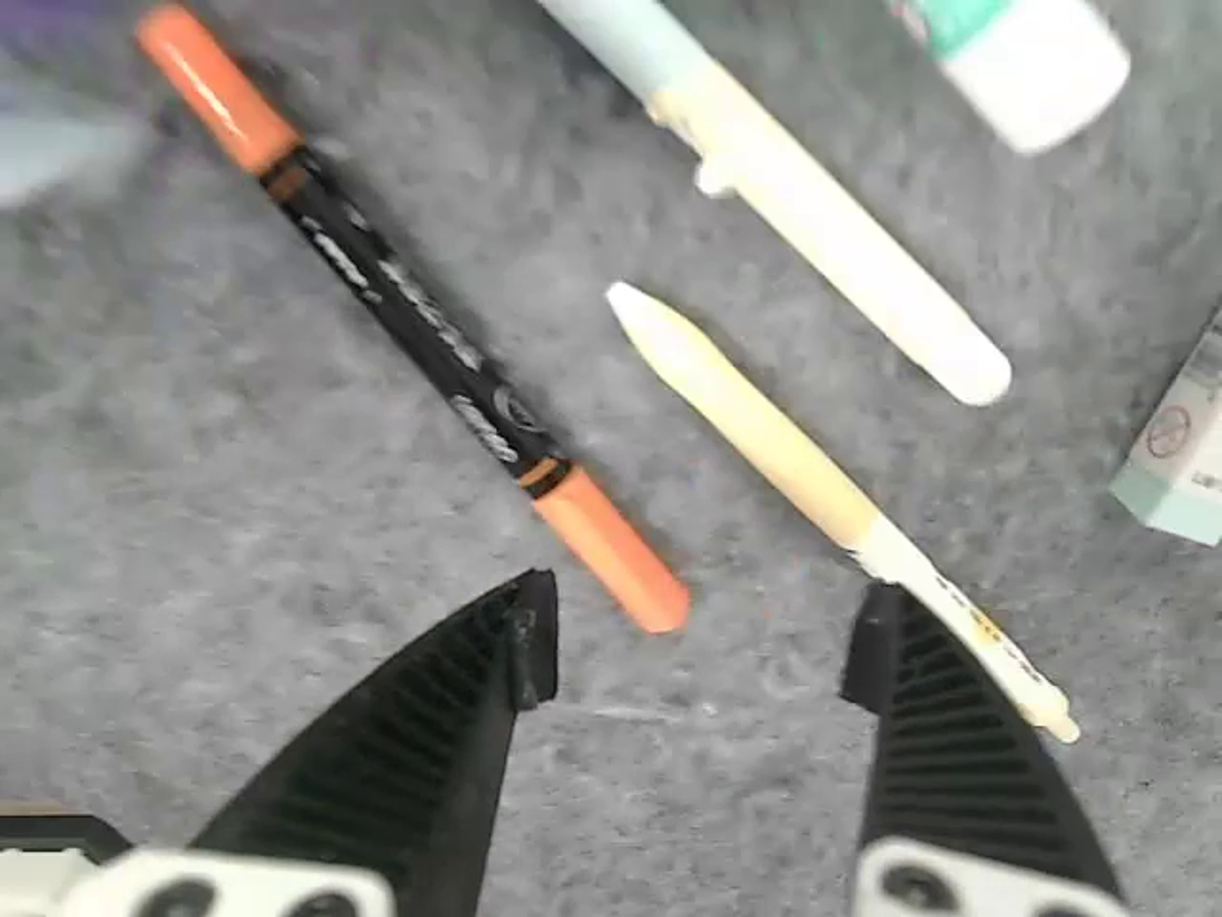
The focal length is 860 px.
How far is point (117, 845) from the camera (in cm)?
22.4
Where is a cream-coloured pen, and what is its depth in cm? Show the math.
Location: (673, 344)
Edge pixels: (825, 532), (863, 494)
Size in pixels = sqrt((863 - 825)^2 + (532 - 494)^2) = 54 px
True size: about 1.1 cm
Depth = focal length * true size / size in pixels = 860 * 1.1 / 54 = 17.5 cm
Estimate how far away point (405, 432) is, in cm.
17.9
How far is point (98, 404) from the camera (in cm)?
17.6
